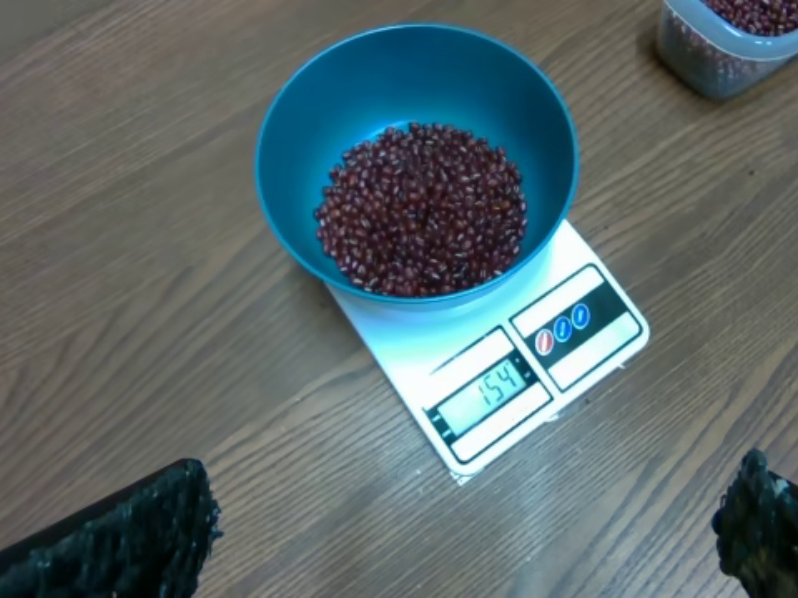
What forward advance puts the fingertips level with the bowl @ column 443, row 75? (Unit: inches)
11.3 in from the fingertips.

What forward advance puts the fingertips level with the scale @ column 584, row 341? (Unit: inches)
8.7 in from the fingertips.

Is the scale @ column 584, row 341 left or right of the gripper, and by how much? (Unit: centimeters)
Probably 6.6 cm right.

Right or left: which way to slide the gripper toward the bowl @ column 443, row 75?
Left for the bowl @ column 443, row 75.

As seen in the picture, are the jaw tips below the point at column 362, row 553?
No.

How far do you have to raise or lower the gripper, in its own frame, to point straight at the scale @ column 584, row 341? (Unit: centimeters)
The gripper should go 9.8 cm down.

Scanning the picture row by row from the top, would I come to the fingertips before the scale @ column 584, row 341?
No.

